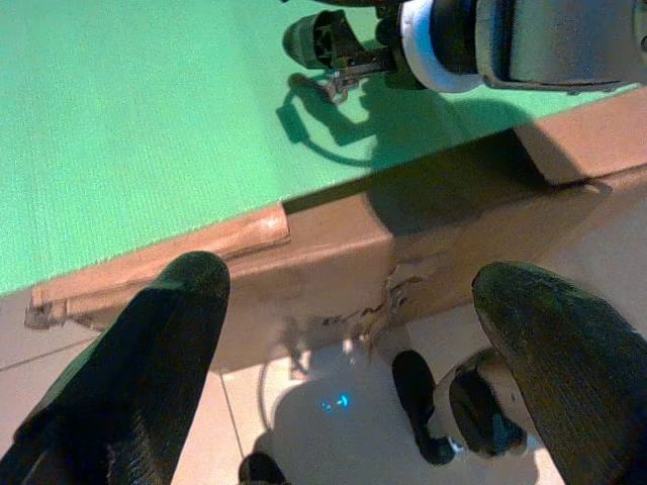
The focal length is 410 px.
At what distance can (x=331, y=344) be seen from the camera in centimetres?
69.9

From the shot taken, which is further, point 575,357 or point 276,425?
point 276,425

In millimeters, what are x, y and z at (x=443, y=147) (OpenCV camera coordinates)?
(80, -67, 275)

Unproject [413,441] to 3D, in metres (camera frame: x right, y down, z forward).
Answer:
(0.144, 0.313, 0.653)

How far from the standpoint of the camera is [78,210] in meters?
0.248

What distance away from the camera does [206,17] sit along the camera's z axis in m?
0.315

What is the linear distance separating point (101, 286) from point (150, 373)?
0.653 ft

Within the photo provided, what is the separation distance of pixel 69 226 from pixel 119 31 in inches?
6.44

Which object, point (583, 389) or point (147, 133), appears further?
point (147, 133)

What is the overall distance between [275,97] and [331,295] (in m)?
0.171

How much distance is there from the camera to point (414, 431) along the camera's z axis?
2.085ft

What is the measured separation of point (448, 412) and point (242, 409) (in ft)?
1.225

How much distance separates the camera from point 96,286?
0.770 feet

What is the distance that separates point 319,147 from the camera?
270 millimetres

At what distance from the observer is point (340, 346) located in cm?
70.9

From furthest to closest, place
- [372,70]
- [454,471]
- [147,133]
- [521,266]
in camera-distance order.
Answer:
[454,471], [147,133], [372,70], [521,266]

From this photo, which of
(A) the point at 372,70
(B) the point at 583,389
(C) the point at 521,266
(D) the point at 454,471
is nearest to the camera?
(B) the point at 583,389

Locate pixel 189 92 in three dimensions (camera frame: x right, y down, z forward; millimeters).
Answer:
(-94, -107, 285)

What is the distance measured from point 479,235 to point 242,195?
178 mm

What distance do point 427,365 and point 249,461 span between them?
320 millimetres

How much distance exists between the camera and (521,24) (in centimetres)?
13.8

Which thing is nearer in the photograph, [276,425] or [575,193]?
[575,193]

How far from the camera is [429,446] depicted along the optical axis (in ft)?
2.009
